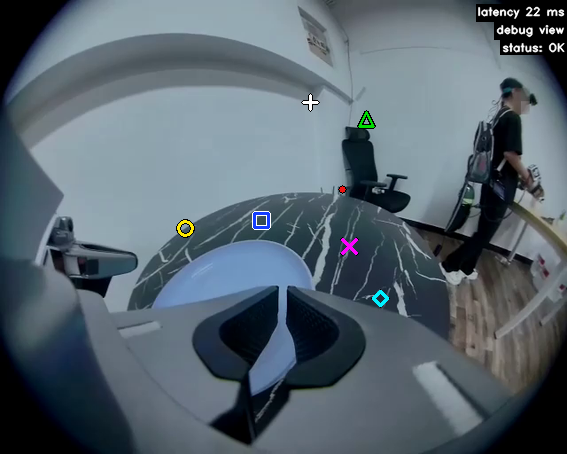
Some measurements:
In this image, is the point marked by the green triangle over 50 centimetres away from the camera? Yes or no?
Yes
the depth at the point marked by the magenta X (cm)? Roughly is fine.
26 centimetres
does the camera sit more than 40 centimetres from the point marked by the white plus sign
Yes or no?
Yes
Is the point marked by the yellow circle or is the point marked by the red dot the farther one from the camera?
The point marked by the red dot
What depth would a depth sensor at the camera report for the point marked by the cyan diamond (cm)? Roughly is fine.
15 centimetres
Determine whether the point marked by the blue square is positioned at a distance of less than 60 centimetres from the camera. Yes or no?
Yes
